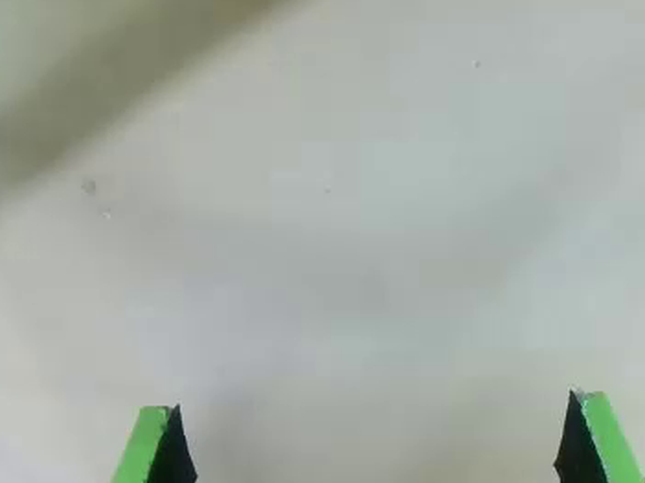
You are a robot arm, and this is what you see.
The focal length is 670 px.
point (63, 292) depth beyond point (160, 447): 14 centimeters
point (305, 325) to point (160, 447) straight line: 12 centimeters
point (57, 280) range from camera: 26 centimeters
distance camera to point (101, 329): 25 centimeters
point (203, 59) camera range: 25 centimeters
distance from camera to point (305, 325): 24 centimeters
